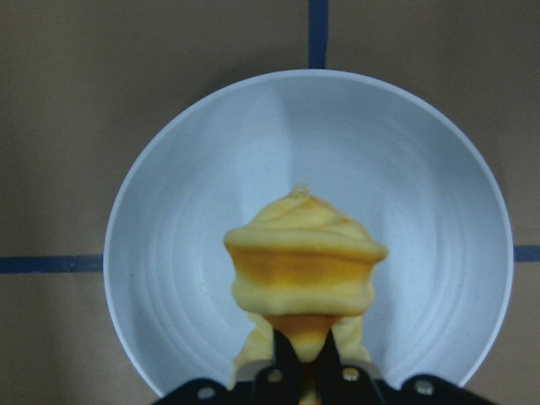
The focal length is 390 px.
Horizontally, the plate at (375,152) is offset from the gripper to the right.
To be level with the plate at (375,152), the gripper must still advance 5.6cm.
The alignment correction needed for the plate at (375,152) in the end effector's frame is 4.3cm right and 7.8cm up.
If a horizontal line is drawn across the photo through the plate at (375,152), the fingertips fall below it.
